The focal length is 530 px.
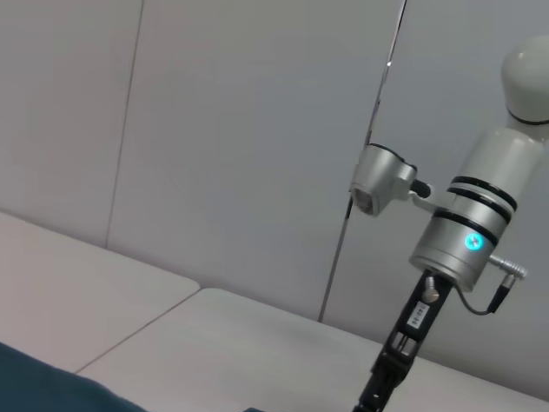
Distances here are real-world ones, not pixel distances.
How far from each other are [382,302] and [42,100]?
646 millimetres

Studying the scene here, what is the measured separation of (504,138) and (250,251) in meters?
0.466

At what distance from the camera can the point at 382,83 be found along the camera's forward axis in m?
0.744

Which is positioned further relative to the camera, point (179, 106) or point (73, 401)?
point (179, 106)

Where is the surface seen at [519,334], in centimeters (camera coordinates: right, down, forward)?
(33.9, 17.8, 74.4)

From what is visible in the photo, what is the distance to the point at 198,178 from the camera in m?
0.841

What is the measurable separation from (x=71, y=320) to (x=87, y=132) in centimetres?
35.7

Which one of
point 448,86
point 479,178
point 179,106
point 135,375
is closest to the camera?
point 479,178

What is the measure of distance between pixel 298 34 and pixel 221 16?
0.399 feet

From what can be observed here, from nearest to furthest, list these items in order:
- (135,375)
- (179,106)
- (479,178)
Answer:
1. (479,178)
2. (135,375)
3. (179,106)

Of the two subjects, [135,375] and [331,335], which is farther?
[331,335]

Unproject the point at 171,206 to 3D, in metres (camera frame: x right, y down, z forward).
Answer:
(-0.168, 0.001, 0.862)

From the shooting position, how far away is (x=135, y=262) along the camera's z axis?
0.874m

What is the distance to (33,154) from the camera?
0.917 metres

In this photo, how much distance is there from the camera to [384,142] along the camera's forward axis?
75.4 cm

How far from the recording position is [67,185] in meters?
0.910

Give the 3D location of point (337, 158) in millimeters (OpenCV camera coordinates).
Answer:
(92, -69, 775)

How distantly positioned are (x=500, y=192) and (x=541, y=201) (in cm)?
32.0

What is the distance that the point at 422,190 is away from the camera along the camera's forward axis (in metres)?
0.482

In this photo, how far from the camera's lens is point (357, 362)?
700 millimetres

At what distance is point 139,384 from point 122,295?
8.41 inches

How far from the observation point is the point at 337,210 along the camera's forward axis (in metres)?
0.787
